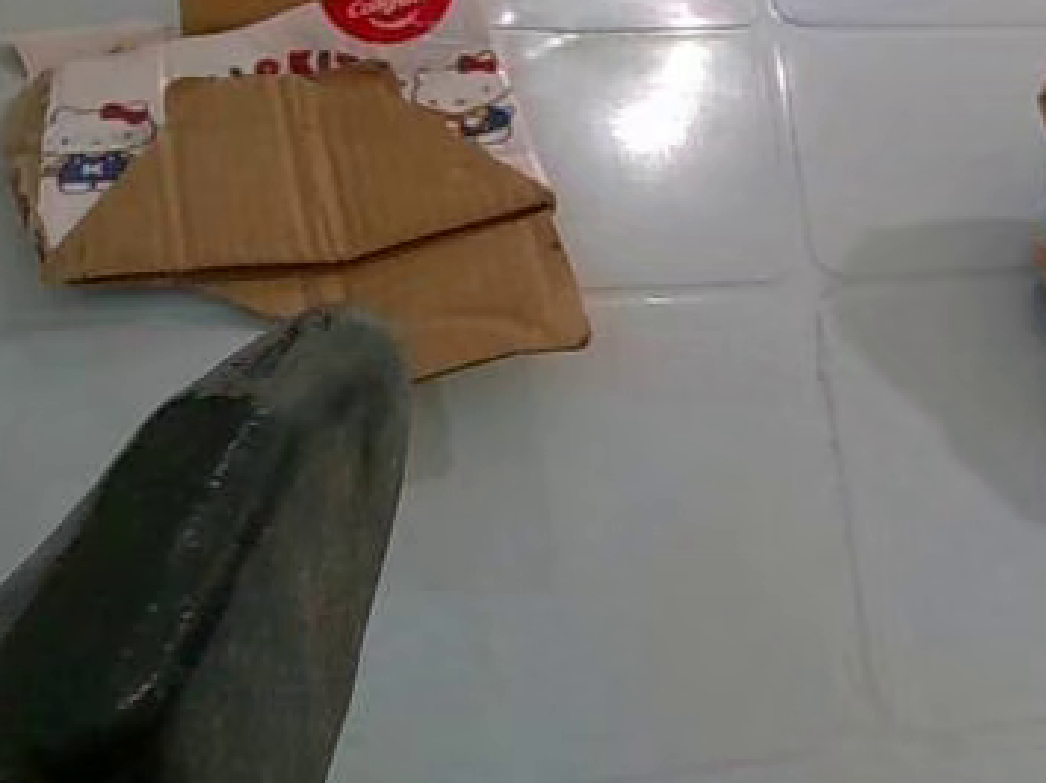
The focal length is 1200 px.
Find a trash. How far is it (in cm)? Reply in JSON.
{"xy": [320, 149], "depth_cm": 27.1}
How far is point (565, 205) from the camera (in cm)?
28.2
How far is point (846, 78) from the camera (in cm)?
33.0
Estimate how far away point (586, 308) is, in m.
0.253
